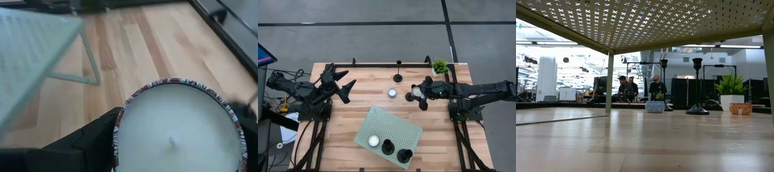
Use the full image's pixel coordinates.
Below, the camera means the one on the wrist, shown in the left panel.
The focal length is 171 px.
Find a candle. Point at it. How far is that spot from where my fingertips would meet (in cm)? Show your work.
Where the fingertips would meet: pixel (171, 115), depth ≈ 10.9 cm
Candle: pixel (178, 130), depth ≈ 9.0 cm
Ahead = object depth − fingertip depth = 9.0 − 10.9 = -1.9 cm
Right of the fingertips ≈ 0.2 cm
Down from the fingertips ≈ 0.5 cm
Distance = √(ahead² + right² + down²) = √((-1.9)² + 0.2² + 0.5²) = 2.0 cm
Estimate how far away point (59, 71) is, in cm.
40.1
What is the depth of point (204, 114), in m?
0.09
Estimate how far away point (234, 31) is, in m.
2.06
